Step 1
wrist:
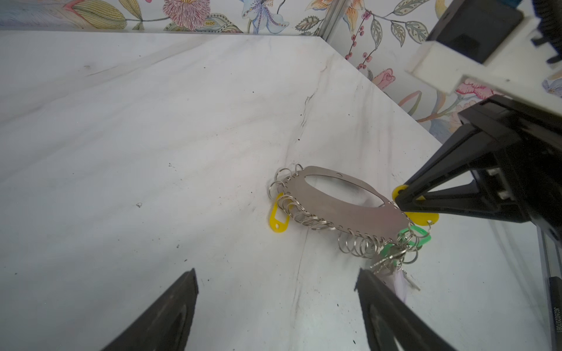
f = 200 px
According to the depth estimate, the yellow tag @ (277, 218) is 0.23 m from the camera.
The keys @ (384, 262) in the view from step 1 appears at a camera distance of 0.23 m.
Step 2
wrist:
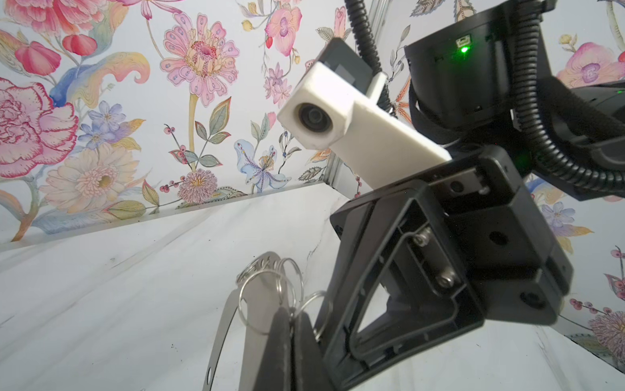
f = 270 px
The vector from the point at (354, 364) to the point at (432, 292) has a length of 0.05 m.
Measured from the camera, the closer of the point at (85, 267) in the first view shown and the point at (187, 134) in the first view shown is the point at (85, 267) in the first view shown.
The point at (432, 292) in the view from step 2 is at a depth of 0.13 m.
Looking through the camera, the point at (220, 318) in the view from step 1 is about 0.16 m away.
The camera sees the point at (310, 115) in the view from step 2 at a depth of 0.14 m.
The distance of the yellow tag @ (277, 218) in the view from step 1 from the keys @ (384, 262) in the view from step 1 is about 0.13 m.
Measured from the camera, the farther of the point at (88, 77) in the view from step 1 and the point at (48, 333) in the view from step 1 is the point at (88, 77) in the view from step 1.
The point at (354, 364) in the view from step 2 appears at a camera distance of 0.11 m.
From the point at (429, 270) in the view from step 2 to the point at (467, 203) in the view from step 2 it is 0.03 m.
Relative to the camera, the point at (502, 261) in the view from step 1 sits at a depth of 0.32 m.
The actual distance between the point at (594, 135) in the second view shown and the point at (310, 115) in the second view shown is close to 0.16 m.
